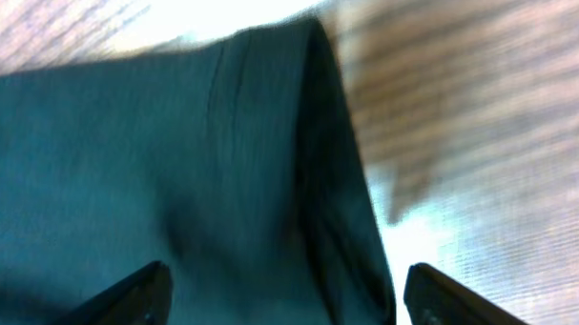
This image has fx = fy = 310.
From the viewpoint of this photo, pixel (43, 87) is 10.2 cm away.
The distance from pixel (523, 35) to pixel (43, 87) is 14.6 cm.
distance from pixel (156, 56) to pixel (210, 43) is roughly 1.8 cm
